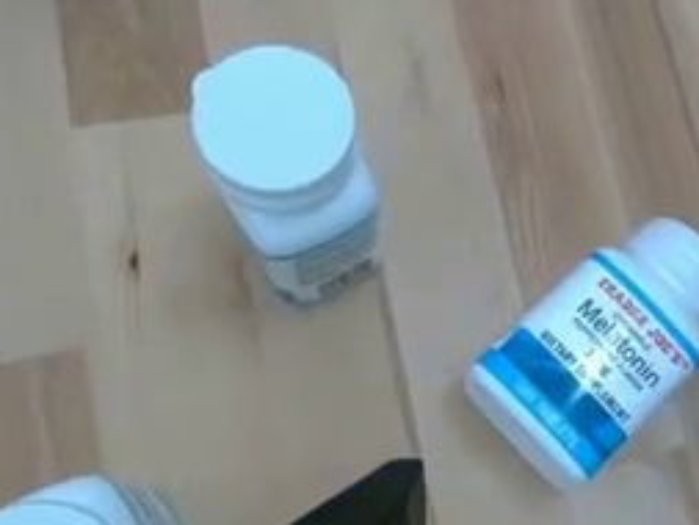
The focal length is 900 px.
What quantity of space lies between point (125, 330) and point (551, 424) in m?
0.142

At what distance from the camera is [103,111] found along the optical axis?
1.084 feet

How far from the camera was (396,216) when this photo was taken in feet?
1.029

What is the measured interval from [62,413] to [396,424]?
4.10 inches

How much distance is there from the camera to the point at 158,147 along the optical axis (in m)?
0.325

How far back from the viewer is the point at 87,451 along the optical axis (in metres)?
0.296

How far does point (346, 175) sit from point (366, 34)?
0.368 feet

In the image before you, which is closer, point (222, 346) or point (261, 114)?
point (261, 114)

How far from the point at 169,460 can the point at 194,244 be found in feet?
0.234

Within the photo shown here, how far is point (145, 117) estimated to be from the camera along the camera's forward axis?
0.329 metres

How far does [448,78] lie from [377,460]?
0.455 feet

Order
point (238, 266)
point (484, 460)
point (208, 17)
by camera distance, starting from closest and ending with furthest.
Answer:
point (484, 460), point (238, 266), point (208, 17)

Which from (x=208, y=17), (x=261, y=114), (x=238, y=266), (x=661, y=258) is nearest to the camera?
(x=261, y=114)

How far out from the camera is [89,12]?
13.44 inches

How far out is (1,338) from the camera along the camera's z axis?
30.9 centimetres

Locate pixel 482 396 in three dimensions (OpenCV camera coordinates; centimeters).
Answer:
(4.1, 4.1, 27.1)

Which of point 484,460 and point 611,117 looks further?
point 611,117

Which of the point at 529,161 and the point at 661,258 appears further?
the point at 529,161

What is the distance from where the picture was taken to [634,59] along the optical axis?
1.072ft

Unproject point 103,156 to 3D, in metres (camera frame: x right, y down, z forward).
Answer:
(-0.079, -0.035, 0.325)

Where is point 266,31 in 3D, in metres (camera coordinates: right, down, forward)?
(-0.027, -0.081, 0.337)

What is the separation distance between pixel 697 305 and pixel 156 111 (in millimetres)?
194

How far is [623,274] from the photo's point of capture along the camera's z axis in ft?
0.859
